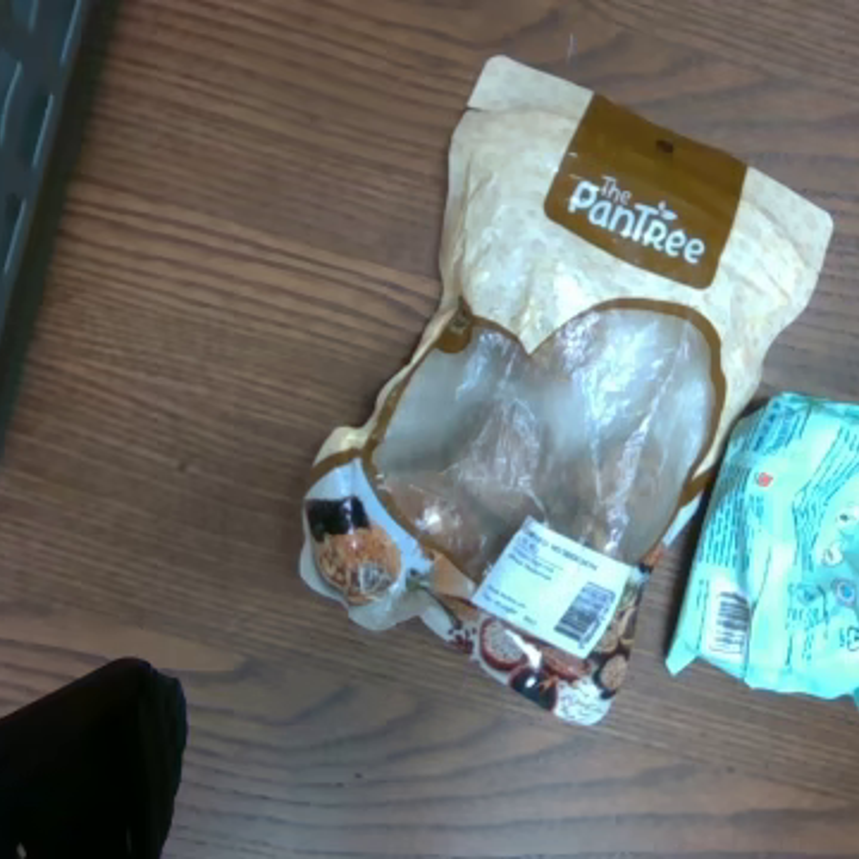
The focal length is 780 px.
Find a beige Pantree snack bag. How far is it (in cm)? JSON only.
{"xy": [499, 502], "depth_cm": 27.6}
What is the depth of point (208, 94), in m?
0.30
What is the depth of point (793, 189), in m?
0.32
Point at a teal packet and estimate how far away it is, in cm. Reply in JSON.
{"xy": [829, 461], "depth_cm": 28.5}
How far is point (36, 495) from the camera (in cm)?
29.4
